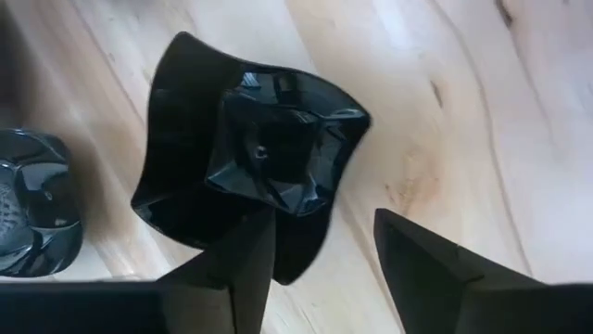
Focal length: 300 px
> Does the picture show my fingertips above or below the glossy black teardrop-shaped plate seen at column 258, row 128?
Below
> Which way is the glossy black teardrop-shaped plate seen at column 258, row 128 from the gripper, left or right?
Left
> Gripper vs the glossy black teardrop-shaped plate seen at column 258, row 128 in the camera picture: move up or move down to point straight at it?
Up
